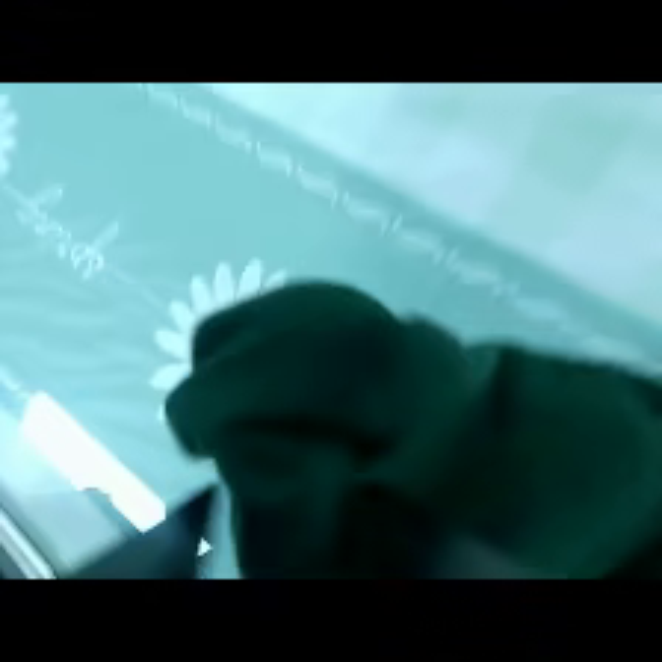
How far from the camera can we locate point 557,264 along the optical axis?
29.7cm

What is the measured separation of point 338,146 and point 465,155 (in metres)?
0.071

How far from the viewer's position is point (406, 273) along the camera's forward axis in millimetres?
335

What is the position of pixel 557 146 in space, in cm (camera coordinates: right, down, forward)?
(11.9, -9.8, 29.9)

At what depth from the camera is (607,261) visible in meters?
0.286

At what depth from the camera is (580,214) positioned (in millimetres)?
292

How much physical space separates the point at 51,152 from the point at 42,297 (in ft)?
0.340

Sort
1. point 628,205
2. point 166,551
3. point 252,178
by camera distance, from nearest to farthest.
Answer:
1. point 166,551
2. point 628,205
3. point 252,178

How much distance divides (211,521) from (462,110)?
0.797ft

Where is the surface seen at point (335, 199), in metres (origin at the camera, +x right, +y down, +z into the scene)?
(0.025, -0.089, 0.359)

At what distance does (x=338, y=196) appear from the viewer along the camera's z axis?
1.174 ft

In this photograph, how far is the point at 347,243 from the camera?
353 mm

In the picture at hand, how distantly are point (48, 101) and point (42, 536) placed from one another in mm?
303

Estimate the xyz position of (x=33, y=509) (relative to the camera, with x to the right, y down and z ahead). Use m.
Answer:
(-0.170, 0.095, 0.456)

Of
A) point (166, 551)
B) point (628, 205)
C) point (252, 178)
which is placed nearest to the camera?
point (166, 551)

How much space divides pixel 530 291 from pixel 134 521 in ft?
0.867

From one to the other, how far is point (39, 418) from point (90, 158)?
0.180 meters

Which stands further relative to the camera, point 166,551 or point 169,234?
point 169,234

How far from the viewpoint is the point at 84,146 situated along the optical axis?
465 millimetres

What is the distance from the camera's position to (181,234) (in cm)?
41.4

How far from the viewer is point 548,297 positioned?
0.978 feet

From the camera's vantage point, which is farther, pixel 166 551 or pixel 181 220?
pixel 181 220

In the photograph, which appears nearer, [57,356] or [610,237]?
[610,237]
